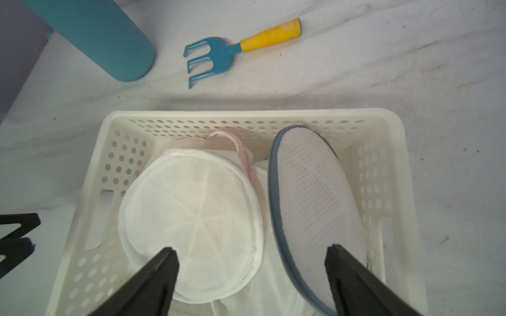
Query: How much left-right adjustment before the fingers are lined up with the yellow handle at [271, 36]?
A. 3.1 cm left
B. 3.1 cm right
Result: B.
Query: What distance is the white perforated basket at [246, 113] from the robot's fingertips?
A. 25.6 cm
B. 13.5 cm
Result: B.
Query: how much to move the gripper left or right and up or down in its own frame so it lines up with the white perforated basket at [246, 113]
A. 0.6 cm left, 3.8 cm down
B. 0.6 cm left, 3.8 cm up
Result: B.
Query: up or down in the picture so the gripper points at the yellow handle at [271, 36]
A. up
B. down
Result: A.
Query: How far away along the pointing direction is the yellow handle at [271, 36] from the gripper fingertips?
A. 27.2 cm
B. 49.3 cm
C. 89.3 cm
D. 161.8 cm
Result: A.
